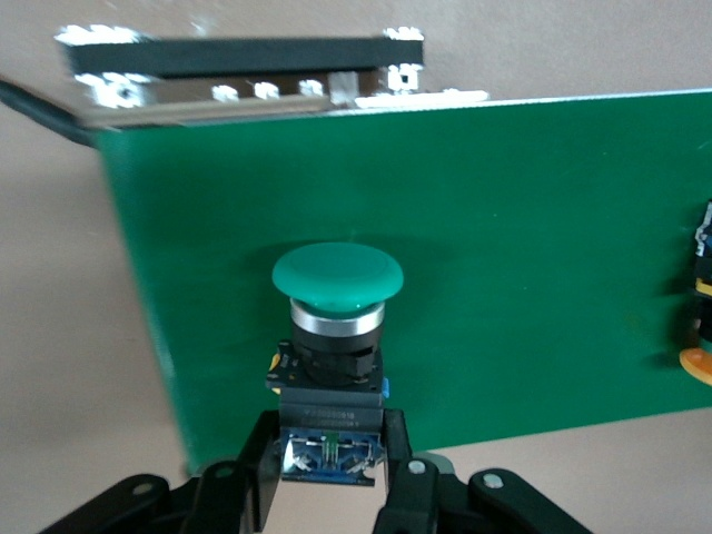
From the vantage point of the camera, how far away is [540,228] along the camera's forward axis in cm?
16.6

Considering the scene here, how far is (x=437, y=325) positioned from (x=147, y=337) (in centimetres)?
16.2

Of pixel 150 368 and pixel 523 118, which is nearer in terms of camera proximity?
pixel 523 118

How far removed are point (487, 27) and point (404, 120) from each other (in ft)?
0.318

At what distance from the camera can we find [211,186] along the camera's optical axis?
14.7cm

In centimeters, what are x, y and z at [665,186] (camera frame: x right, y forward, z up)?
(11.9, 16.6, 3.3)

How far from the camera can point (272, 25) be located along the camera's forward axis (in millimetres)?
191

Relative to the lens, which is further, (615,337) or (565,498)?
(565,498)

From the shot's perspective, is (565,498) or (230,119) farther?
(565,498)

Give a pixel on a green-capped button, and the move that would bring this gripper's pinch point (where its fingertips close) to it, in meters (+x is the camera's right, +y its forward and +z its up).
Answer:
(334, 345), offset (0.003, -0.040, 0.041)

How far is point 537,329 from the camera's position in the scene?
0.593 ft

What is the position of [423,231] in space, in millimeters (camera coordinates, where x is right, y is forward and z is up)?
(24, 161, 15)

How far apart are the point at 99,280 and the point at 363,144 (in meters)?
0.162

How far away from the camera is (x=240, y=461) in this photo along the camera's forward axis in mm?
123

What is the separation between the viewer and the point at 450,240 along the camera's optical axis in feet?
0.537

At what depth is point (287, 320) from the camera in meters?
0.168

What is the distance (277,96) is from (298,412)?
10.4 centimetres

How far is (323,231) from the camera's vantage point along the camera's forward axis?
0.157m
